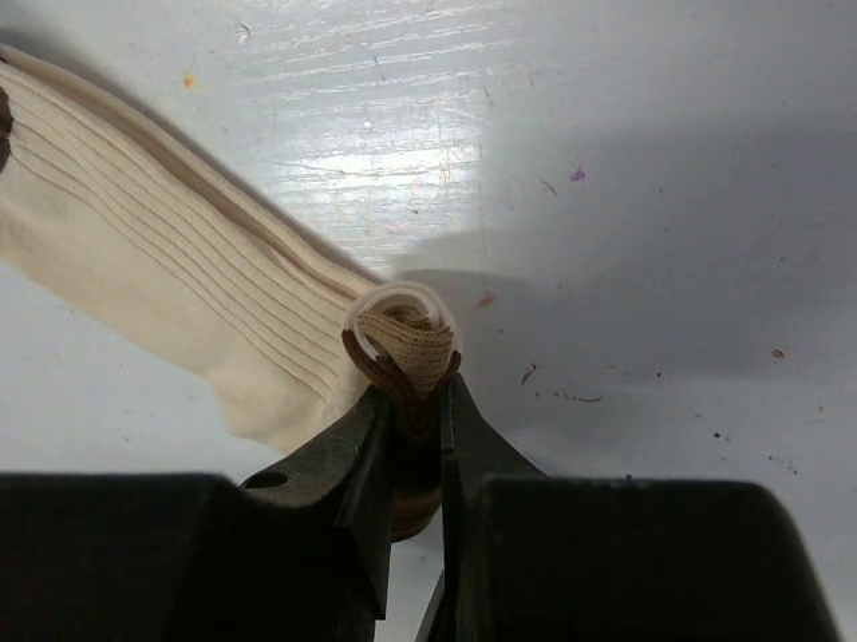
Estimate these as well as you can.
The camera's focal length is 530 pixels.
Query: Ignoring left-right and up-down, how far ahead of the fingers along the gripper's axis is the cream sock at (117, 220)? Give it in centimetres. Leave out the unit.
Result: 4.2
Query: In this picture, the cream sock at (117, 220) is left of the gripper or right?
Result: left
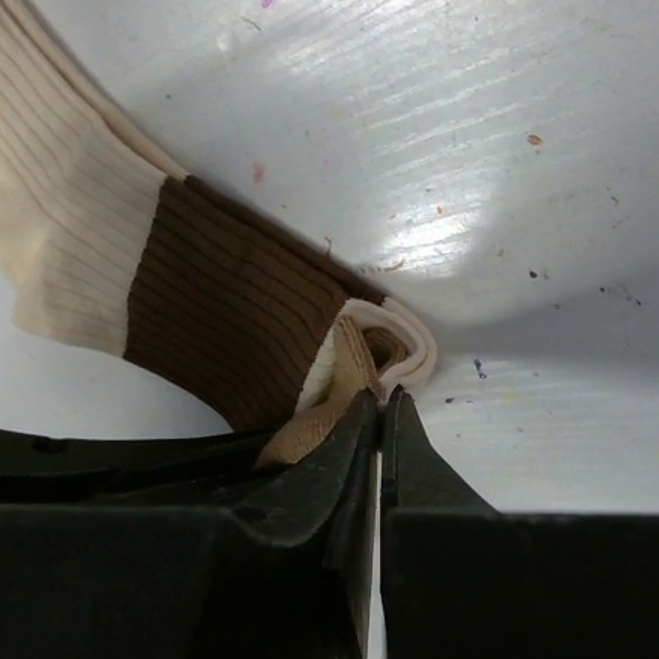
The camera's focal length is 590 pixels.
Query: Ignoring left-right and up-down, how far ahead of the fingers along the gripper's axis is the sock at (127, 258)? Give it in centimetres. Leave out the unit.
Result: 5.3
Query: In this picture, the sock at (127, 258) is left of the gripper or right?
Result: left
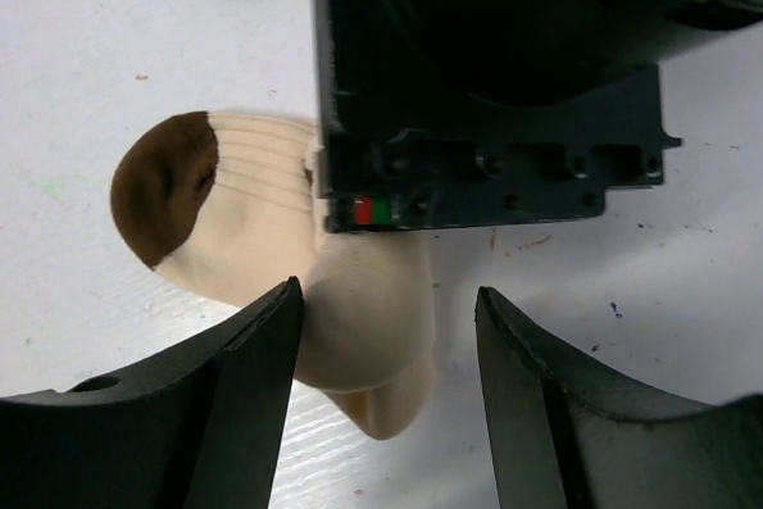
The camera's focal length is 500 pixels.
Query: Ignoring left-right and up-down, how far ahead of the fingers along the gripper's axis is the ribbed cream sock at (214, 208)? Give it in centimetres. Leave out the unit.
Result: 5.6
Query: In this picture, the ribbed cream sock at (214, 208) is left of the gripper or right?
Result: left
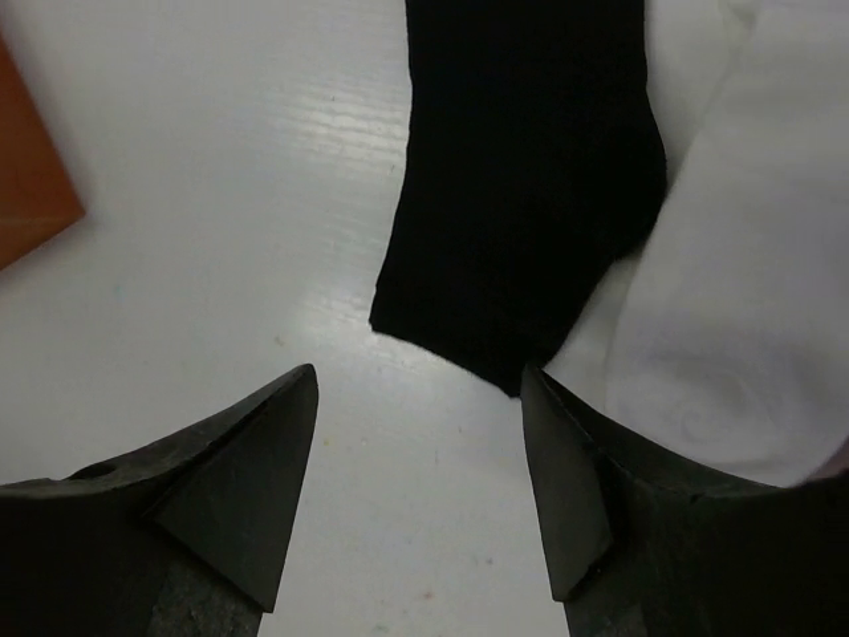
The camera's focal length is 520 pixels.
Query: Ignoring left-right and up-down, how far ahead of the fingers along the gripper's axis is the fabric at (730, 358)? Give it in centimetres. Leave out the unit.
Result: 2.5
Query: In this picture, the fabric at (730, 358) is left of the gripper or right?
Result: right
